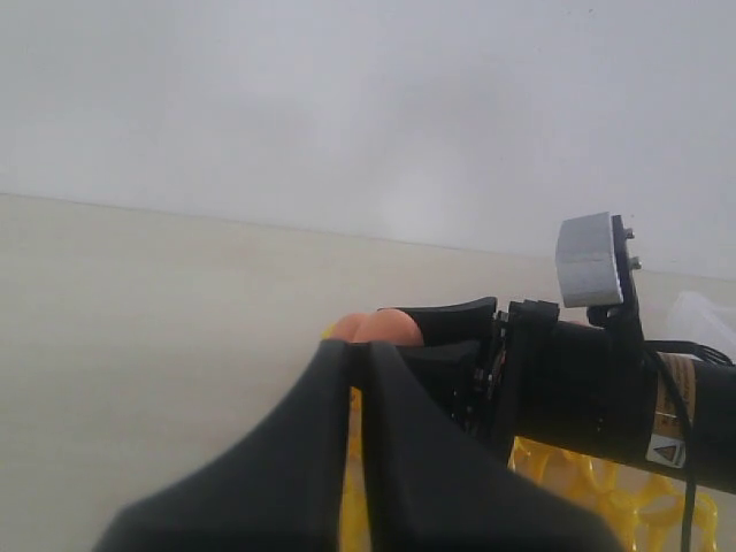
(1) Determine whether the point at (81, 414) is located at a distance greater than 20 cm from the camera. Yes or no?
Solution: Yes.
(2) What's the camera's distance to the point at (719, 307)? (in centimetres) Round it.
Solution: ~48 cm.
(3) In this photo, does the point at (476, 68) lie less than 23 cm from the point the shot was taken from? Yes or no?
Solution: No.
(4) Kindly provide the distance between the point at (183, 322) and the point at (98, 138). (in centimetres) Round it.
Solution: ~24 cm.
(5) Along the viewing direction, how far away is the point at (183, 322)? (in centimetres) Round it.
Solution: ~46 cm.
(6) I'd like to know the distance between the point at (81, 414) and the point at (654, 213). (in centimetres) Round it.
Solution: ~60 cm.
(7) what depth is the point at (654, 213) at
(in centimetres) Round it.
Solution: ~65 cm.
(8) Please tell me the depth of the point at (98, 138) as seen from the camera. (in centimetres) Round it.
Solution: ~58 cm.
